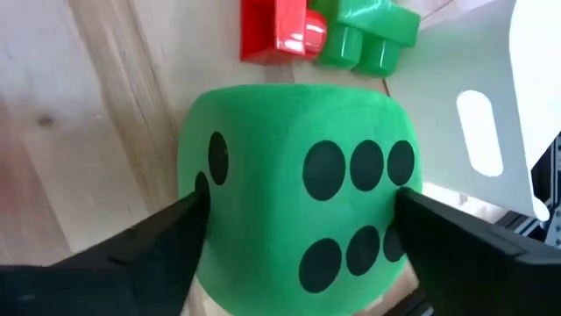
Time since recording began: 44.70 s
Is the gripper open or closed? closed around an object
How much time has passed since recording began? 44.70 s
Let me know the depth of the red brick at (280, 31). 12.7 cm
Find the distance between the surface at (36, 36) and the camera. 11.1 cm
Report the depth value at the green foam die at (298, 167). 7.7 cm
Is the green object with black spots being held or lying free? It is held between the two dark gripper fingers.
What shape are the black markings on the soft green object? round dots
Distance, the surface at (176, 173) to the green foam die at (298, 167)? 8.7 cm
